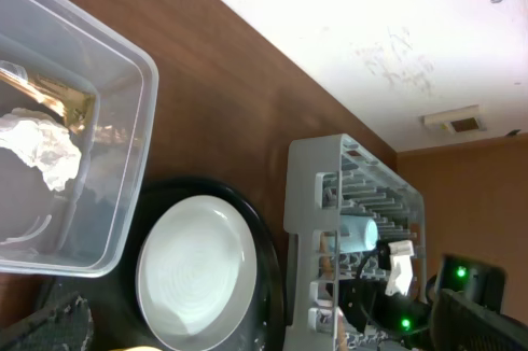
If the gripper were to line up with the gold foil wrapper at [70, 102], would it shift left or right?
Left.

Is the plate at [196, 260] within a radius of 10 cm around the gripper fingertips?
No.

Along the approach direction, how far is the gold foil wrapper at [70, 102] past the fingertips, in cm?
24.5 cm.

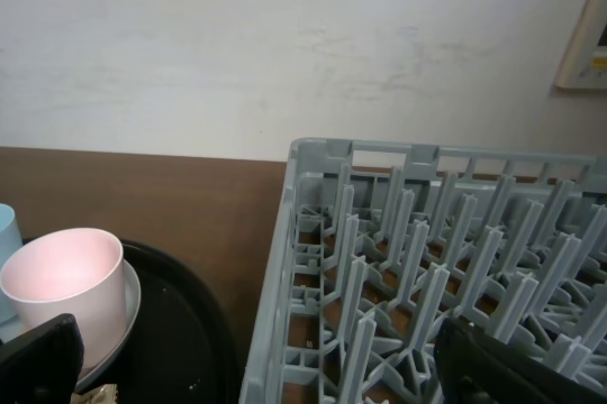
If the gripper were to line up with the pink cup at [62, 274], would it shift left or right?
Left.

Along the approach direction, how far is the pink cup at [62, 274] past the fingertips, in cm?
15.6 cm.

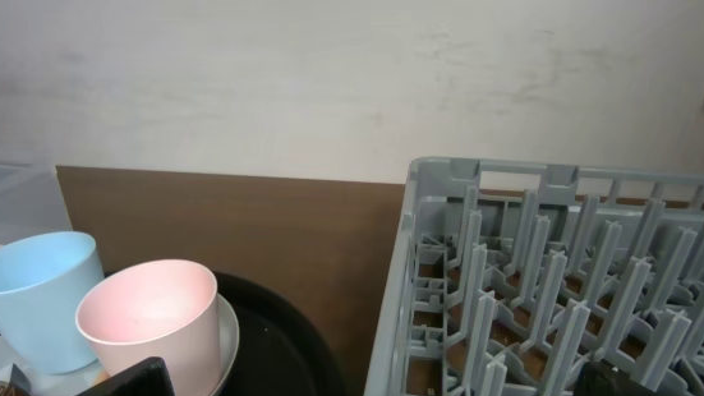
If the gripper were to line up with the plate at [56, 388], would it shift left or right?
Left.

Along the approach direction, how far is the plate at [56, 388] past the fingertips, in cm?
14.4 cm.

